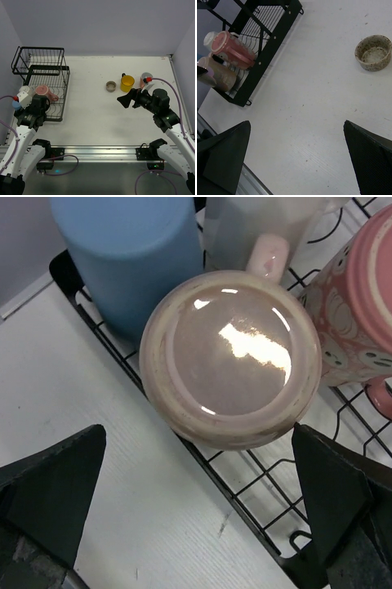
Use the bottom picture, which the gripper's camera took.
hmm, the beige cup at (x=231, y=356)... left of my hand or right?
I'm going with right.

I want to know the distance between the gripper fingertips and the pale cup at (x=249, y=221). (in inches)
It measures 6 in.

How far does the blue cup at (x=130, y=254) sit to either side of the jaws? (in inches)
Maybe 1 in left.

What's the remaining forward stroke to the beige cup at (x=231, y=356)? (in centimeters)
About 2 cm along the axis.

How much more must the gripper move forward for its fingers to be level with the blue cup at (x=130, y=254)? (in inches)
2 in forward.

